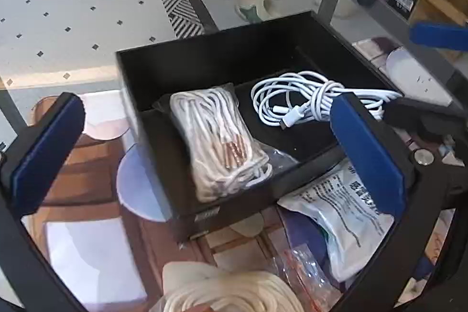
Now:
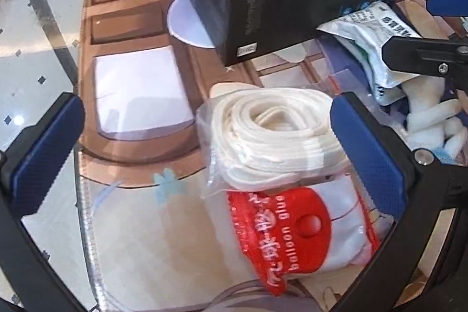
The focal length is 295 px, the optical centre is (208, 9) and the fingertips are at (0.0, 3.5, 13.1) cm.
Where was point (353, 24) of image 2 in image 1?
[316, 205]
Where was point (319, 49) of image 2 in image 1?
[278, 217]
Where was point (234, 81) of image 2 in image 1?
[186, 260]
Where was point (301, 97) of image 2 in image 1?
[256, 289]
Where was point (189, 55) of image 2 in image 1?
[140, 229]
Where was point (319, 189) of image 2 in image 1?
out of view
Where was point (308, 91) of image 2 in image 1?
[263, 279]
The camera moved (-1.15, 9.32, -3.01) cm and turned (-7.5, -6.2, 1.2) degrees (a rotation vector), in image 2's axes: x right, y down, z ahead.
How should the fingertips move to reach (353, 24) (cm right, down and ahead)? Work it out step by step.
Same point in image 1: (316, 205)
Lens distortion: too large to triangulate
Estimated depth ≈ 18.6 cm
Right of the camera ≈ 10.0 cm
Down from the camera ≈ 1.1 cm
From the fingertips = (right, down, depth) - fingertips = (10.0, 1.1, 18.6) - (0.0, 3.5, 13.1) = (10.0, -2.4, 5.5) cm
Between the fingers? no
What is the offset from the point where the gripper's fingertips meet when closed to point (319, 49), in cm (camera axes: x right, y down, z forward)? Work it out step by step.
Same point in image 1: (278, 217)
Lens distortion: too large to triangulate
Estimated depth ≈ 20.5 cm
Right of the camera ≈ 8.2 cm
Down from the camera ≈ 3.0 cm
From the fingertips = (right, down, depth) - fingertips = (8.2, 3.0, 20.5) - (0.0, 3.5, 13.1) = (8.2, -0.5, 7.4) cm
Between the fingers? no
